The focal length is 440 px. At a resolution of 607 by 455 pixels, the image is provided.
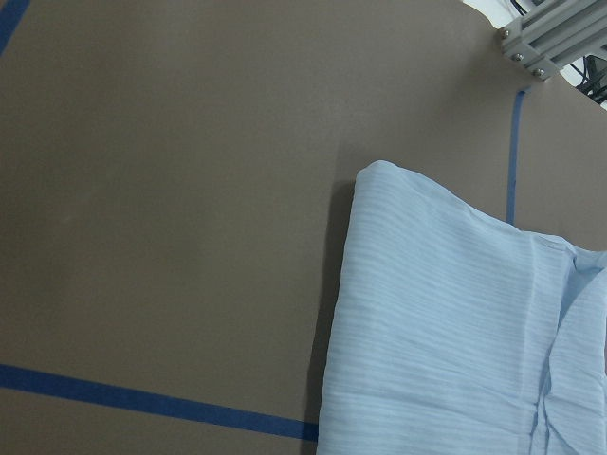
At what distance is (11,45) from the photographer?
0.236 m

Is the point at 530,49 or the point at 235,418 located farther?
the point at 530,49

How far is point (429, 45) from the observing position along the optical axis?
394mm

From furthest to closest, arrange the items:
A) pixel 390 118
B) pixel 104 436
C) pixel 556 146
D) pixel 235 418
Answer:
pixel 556 146
pixel 390 118
pixel 235 418
pixel 104 436

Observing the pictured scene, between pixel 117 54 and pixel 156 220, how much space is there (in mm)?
103

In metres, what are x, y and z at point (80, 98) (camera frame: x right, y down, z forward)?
(-0.125, -0.074, 0.247)

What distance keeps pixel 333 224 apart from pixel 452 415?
165 millimetres

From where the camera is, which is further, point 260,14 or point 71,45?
point 260,14

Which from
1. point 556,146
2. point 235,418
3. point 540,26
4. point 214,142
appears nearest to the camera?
point 235,418

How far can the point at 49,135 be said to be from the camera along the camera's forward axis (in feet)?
0.774

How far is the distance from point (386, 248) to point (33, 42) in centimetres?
24.6

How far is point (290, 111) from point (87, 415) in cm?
22.2

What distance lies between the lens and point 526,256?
0.378 m

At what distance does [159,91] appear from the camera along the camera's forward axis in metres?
0.269

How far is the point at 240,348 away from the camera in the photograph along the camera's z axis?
10.21 inches

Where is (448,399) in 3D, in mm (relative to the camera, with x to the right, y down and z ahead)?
(105, 124, 322)

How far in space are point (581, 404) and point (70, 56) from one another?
47.1 cm

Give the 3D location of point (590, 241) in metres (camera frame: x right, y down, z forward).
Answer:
(0.291, 0.011, 0.446)

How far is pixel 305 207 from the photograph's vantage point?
0.302 meters

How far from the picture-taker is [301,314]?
284 millimetres

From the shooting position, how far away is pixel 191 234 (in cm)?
26.0

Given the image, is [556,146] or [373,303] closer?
[373,303]

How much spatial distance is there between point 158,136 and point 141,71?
0.042 metres
